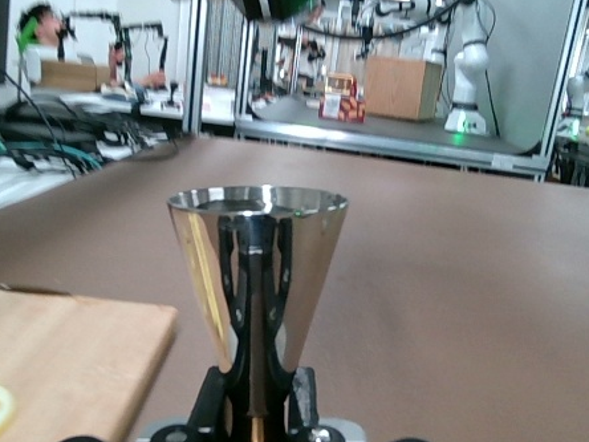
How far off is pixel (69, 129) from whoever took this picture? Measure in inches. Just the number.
42.6
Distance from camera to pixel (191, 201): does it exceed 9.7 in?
No.
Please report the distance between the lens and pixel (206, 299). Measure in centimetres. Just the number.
12.1
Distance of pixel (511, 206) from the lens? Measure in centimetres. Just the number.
101.5
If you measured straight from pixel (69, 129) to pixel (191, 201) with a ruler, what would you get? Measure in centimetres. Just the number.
106.1
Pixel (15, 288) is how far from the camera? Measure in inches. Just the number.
16.6
